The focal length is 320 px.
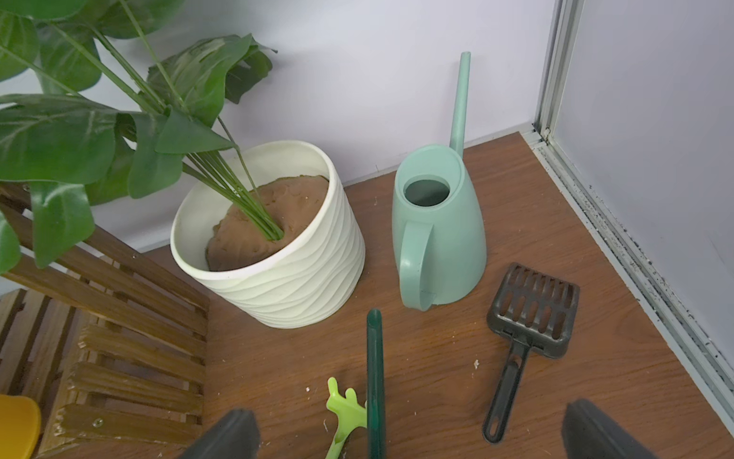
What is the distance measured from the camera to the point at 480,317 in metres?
0.41

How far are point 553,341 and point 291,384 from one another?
339 mm

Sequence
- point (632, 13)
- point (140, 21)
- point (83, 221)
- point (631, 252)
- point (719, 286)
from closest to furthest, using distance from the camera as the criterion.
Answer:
point (83, 221), point (140, 21), point (719, 286), point (632, 13), point (631, 252)

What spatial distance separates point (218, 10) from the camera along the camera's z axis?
40.9 cm

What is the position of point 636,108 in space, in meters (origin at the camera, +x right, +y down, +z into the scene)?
(0.356, -0.148, 0.391)

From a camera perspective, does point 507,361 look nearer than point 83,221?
No

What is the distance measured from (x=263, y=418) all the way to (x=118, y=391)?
0.16m

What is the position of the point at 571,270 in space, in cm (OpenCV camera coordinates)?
(27.8, 5.2, 40.5)

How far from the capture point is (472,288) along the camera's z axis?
43.3 centimetres

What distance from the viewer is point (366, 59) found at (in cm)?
47.5

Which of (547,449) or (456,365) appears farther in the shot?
(456,365)

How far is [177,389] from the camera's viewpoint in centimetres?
42.2

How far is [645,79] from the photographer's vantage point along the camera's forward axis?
0.37 metres

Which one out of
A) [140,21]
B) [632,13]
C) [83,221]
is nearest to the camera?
[83,221]

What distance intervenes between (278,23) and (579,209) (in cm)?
49.0

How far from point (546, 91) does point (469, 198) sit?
13.54 inches

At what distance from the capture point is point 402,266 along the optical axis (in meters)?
0.34

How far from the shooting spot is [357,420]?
381 millimetres

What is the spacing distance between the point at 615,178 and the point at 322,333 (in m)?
0.49

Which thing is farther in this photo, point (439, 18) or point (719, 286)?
point (439, 18)

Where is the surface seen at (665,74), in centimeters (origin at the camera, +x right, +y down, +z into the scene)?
(34.6, -16.7, 34.1)

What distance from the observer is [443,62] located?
497 mm

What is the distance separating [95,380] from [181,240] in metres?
0.15
